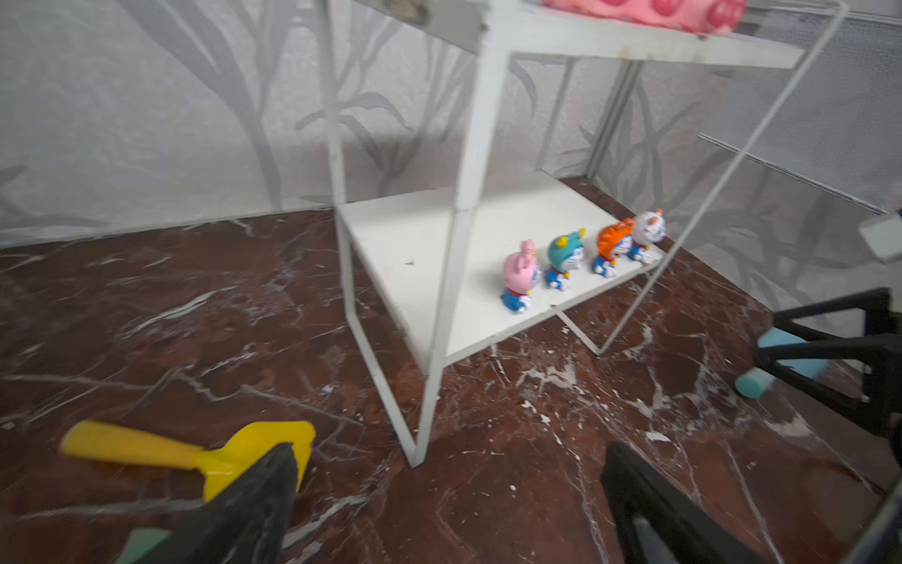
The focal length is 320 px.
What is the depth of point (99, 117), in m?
0.431
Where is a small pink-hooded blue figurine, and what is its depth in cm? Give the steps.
Position in the image: (521, 265)
Opposite edges: (518, 312), (522, 241)
Span in pixels = √((522 - 518)² + (312 - 241)²) = 71 px
Physical span ≈ 5.2 cm
Distance from the camera = focal length · physical span / span in pixels = 320 · 5.2 / 71 = 23.4 cm
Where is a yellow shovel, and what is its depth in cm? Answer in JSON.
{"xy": [101, 441], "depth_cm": 27.0}
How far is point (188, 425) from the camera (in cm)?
31.4
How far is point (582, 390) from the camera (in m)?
0.400
